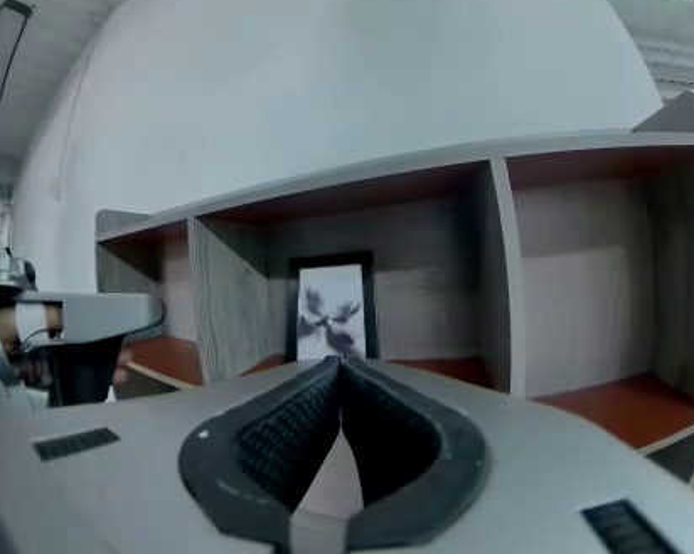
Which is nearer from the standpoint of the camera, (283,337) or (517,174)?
(517,174)

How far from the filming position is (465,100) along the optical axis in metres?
0.269

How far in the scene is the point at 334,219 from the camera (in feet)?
1.130

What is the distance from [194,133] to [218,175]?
13.9cm

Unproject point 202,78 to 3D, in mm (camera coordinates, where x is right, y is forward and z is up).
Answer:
(-327, 411, 433)

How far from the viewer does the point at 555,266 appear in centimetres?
25.9

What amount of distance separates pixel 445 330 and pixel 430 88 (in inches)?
12.78

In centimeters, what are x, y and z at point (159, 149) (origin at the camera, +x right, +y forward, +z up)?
(-45.0, 46.7, 28.8)

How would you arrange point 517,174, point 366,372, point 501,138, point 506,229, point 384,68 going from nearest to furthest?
point 366,372
point 506,229
point 517,174
point 501,138
point 384,68

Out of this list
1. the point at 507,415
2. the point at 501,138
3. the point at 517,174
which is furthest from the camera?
the point at 501,138

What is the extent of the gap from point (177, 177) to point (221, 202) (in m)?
0.321

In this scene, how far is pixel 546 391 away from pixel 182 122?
0.807 m

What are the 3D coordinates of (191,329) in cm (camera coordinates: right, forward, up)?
(-29.9, 45.2, -11.0)

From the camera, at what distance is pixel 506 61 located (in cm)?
24.2

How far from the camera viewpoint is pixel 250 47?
36.6 cm

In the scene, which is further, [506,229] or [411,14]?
[411,14]

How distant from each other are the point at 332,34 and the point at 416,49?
15.6cm

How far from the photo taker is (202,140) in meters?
0.416

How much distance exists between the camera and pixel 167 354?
1.261 ft

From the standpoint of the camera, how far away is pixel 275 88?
1.166 feet

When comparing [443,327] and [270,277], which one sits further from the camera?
[270,277]

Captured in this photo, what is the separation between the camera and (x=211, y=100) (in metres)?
0.405

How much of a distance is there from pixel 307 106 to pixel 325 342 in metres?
0.349
